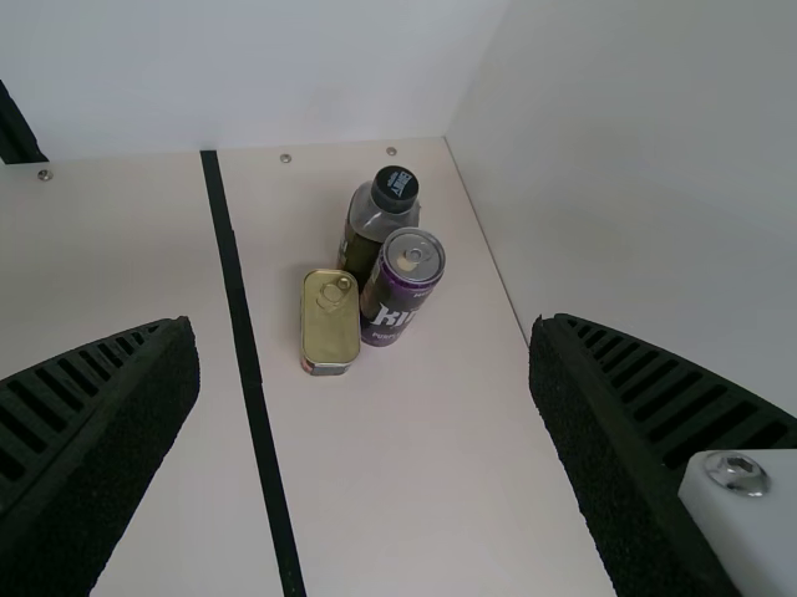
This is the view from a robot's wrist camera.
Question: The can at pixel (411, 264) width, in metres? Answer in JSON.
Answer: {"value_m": 0.05}

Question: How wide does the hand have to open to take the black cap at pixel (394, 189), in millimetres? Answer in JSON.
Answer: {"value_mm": 39}

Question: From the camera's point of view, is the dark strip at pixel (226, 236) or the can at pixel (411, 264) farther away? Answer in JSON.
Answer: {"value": "dark strip"}

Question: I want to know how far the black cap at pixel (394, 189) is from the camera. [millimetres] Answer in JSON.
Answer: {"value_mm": 417}

